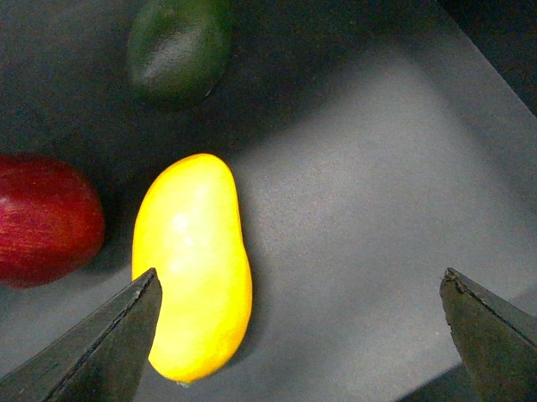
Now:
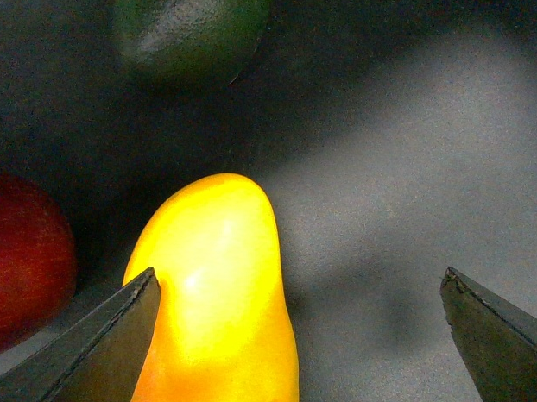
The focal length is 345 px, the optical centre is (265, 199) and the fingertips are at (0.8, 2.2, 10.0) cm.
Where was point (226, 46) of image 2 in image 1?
[199, 71]
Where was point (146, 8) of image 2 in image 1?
[147, 50]
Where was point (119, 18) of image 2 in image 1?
[130, 57]
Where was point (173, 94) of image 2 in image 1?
[167, 104]
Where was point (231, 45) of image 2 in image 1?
[202, 70]
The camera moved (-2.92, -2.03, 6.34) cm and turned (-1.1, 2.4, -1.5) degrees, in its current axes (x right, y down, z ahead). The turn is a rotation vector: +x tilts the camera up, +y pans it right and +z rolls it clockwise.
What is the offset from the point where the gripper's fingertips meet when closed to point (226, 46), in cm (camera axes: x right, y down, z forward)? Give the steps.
Same point in image 1: (199, 71)
Lens distortion: small
With the camera's turn undone = (199, 71) rotated by (1.1, -2.4, 1.5) degrees = (187, 60)
Disparity in x = 187 - 226 = -39 px
Pixels from centre = 187 - 265 = -78 px
Depth = (focal length · move right - pixels from centre · move ahead) / disparity = (345 · (-2.92) - (-78) · 6.34) / (-39) = (-1007.4 - (-494.52)) / (-39) = -512.88 / (-39) = 13.2 cm
Right of the camera = (x - centre x) · depth / focal length = (226 - 265) · 13.2 / 345 = -1.5 cm
Down from the camera = (y - centre y) · depth / focal length = (46 - 199) · 13.2 / 345 = -5.9 cm
From the fingertips = (right, down, depth) - fingertips = (-1.5, -5.9, 13.2) - (0.8, 2.2, 10.0) = (-2.3, -8.1, 3.2) cm
Between the fingers? no
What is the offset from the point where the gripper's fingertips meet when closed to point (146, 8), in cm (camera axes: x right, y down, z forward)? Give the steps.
Same point in image 1: (147, 50)
Lens distortion: small
With the camera's turn undone = (147, 50) rotated by (1.1, -2.4, 1.5) degrees = (134, 36)
Disparity in y = 36 - 8 = 28 px
Pixels from centre = 36 - 199 = -163 px
Depth = (focal length · move down - pixels from centre · move ahead) / disparity = (345 · (-2.03) - (-163) · 6.34) / 28 = (-700.35 - (-1033.42)) / 28 = 333.07 / 28 = 11.9 cm
Right of the camera = (x - centre x) · depth / focal length = (146 - 265) · 11.9 / 345 = -4.1 cm
Down from the camera = (y - centre y) · depth / focal length = (8 - 199) · 11.9 / 345 = -6.6 cm
From the fingertips = (right, down, depth) - fingertips = (-4.1, -6.6, 11.9) - (0.8, 2.2, 10.0) = (-4.9, -8.8, 1.9) cm
Between the fingers? no
